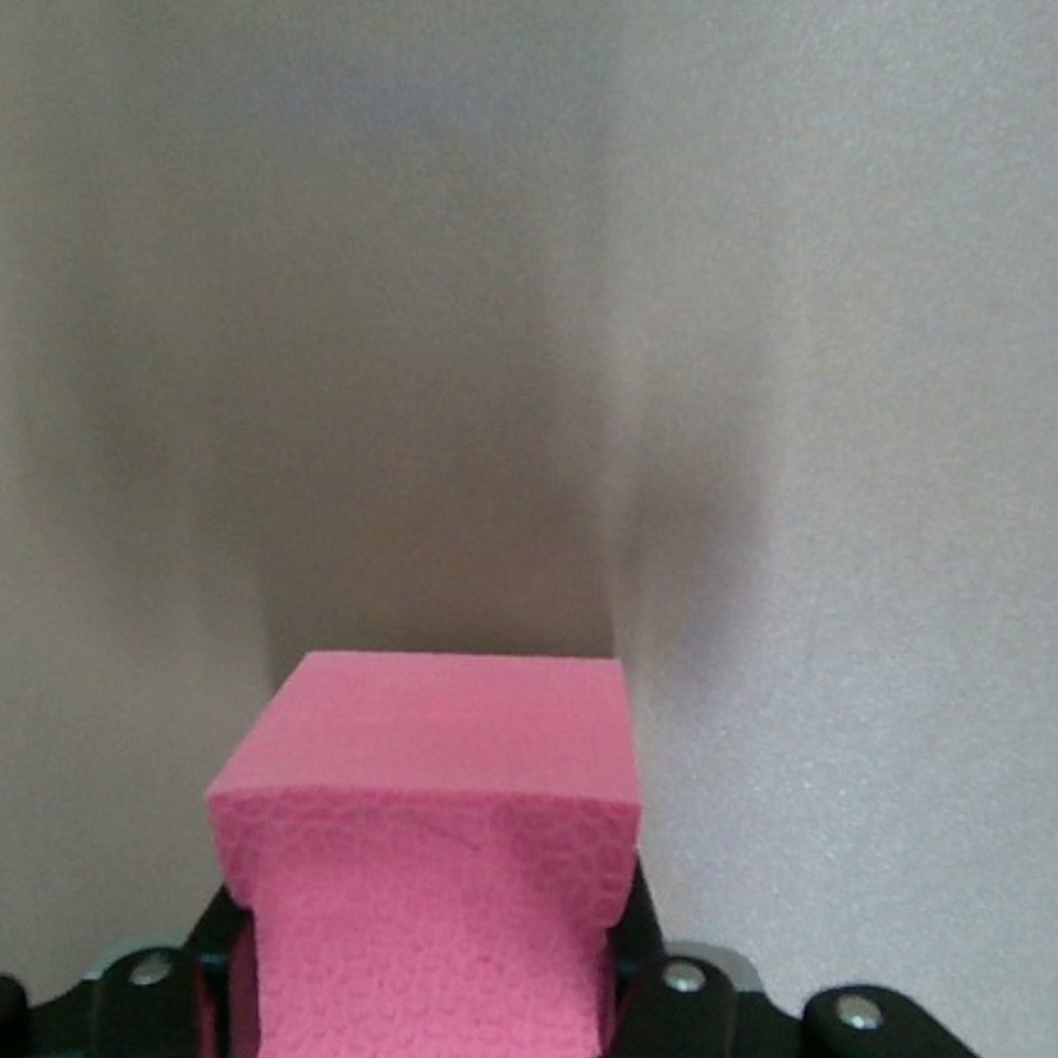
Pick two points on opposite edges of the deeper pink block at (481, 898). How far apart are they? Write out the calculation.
Real size ≈ 5.4 cm
Edge pixels: (239, 898), (623, 898)
Apparent size = 623 − 239 = 384 px
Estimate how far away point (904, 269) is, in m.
0.163
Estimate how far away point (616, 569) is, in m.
0.182
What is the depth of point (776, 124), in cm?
16.2
